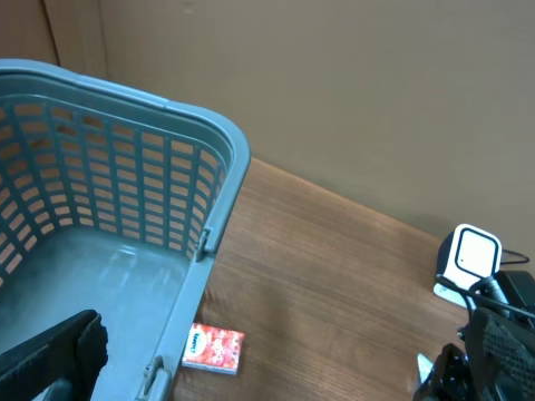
Question: tool tip to the basket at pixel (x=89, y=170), distance please
Answer in metres.
Answer: 0.439

Question: Estimate the distance between the fingertips and the red packet. Answer in metres.
Answer: 0.422

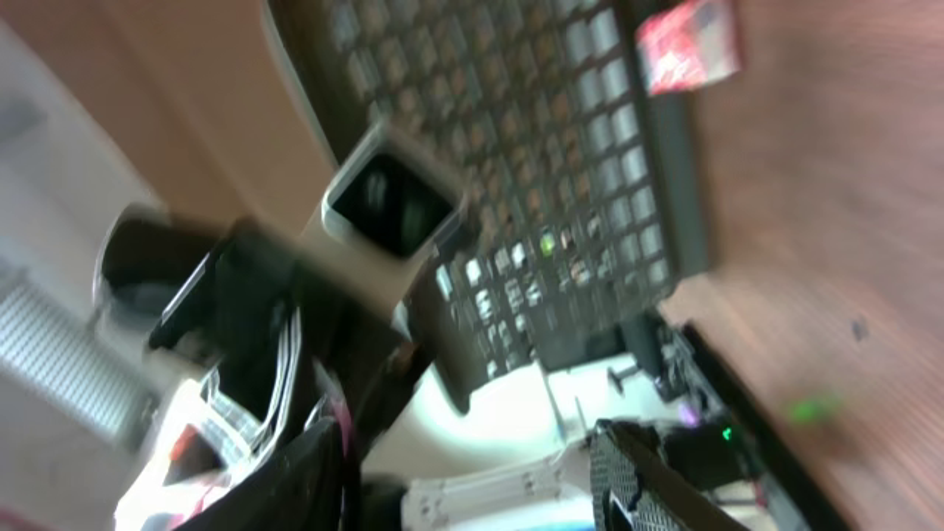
Question: tool tip to the small red packet, distance please
Answer in metres.
Answer: 0.300

